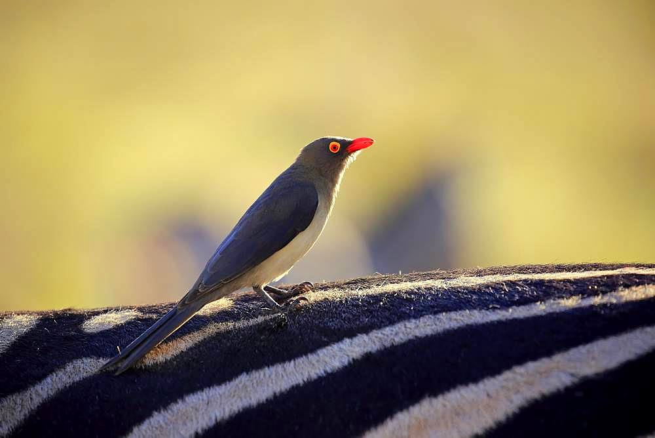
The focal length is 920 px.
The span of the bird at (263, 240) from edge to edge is 55 millimeters.
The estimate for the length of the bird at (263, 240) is 193 millimeters.
